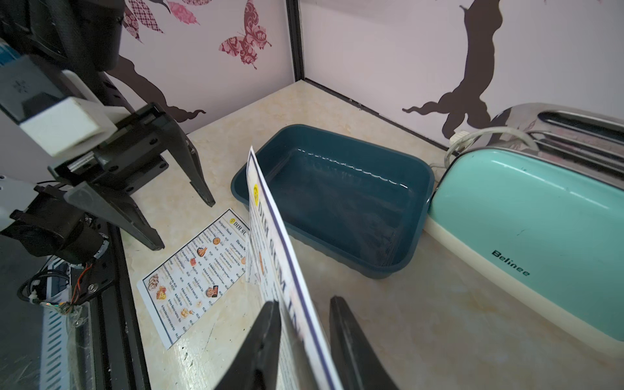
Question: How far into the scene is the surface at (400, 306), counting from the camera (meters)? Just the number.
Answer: 0.343

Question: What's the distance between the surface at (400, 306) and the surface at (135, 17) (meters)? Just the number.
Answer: 0.839

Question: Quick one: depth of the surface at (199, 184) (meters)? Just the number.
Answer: 0.221

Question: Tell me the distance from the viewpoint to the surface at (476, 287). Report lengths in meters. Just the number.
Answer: 0.349

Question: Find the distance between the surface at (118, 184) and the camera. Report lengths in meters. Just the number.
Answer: 0.228

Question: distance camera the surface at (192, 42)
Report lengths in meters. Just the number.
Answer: 0.646

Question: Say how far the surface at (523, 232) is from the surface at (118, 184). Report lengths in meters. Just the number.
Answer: 0.480

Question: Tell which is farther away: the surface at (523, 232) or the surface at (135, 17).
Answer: surface at (135, 17)

